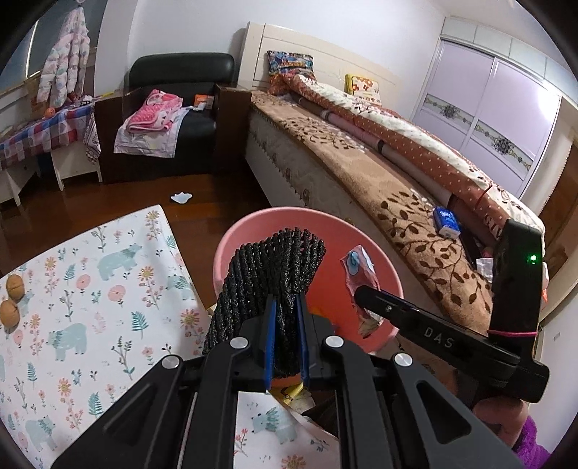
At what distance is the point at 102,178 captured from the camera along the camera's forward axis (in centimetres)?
99.9

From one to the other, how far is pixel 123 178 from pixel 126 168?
0.078 meters

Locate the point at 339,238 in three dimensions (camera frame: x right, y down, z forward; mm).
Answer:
(78, -10, 328)

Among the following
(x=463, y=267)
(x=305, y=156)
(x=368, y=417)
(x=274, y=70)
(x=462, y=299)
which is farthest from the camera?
(x=274, y=70)

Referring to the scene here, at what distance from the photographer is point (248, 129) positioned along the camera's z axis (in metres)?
1.164

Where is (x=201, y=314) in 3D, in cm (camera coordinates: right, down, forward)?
(-8.5, 6.9, 20.2)

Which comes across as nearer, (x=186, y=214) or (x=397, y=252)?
(x=397, y=252)

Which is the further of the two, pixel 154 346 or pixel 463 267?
pixel 463 267

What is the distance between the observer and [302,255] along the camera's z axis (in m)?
0.141

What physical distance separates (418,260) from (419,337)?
0.318 m

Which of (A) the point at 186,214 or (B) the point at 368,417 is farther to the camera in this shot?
(A) the point at 186,214

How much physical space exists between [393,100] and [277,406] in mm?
2835

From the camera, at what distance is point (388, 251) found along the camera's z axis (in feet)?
1.466

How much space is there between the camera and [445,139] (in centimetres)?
198.9

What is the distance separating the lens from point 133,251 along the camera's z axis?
23.5 cm

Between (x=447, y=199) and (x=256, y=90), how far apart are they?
1.609 meters

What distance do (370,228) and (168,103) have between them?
4.236 ft

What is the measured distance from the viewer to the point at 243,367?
0.067m

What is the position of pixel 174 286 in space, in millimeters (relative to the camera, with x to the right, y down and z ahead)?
(-121, 45, 216)

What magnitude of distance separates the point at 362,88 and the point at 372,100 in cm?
14.9

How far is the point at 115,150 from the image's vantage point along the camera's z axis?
0.865m

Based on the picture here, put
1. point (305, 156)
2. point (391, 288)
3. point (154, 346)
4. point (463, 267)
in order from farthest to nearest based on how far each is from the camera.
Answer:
point (305, 156) > point (463, 267) > point (391, 288) > point (154, 346)

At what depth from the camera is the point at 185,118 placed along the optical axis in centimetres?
101.5
